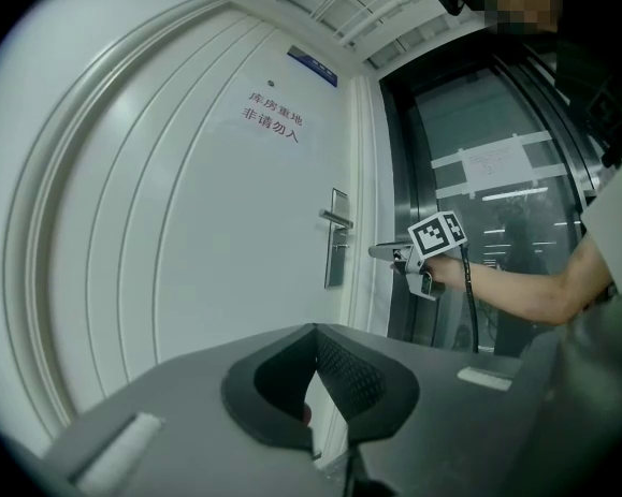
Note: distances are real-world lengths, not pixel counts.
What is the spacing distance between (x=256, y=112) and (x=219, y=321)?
1.896 feet

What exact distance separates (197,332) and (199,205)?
28.1cm

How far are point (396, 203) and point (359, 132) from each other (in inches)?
15.12

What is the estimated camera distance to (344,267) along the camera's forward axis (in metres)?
0.526

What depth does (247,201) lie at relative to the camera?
37.6cm

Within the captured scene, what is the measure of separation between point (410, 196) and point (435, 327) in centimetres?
63.4

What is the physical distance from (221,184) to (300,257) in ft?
0.904

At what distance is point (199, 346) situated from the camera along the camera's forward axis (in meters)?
0.293

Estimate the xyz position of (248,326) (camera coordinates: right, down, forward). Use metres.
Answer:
(-0.152, 0.191, 0.360)

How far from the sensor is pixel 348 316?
50.5cm

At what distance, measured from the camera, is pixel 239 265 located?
360mm

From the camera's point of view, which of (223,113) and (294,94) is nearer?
(223,113)

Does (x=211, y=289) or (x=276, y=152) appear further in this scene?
(x=276, y=152)

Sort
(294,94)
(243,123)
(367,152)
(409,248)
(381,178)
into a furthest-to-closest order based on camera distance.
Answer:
1. (381,178)
2. (367,152)
3. (294,94)
4. (243,123)
5. (409,248)

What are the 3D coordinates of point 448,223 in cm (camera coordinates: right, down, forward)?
(23.1, -4.1, 21.9)

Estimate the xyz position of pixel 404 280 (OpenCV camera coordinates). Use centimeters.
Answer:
(41.1, 14.4, 64.4)

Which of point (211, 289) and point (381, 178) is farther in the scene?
point (381, 178)

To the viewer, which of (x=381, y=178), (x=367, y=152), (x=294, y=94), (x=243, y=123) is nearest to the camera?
(x=243, y=123)

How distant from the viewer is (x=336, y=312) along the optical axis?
508 mm

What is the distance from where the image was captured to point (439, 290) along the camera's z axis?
0.261 metres

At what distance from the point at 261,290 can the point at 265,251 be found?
0.317 feet

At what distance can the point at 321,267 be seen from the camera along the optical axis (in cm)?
48.9

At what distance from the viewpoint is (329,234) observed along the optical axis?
513mm
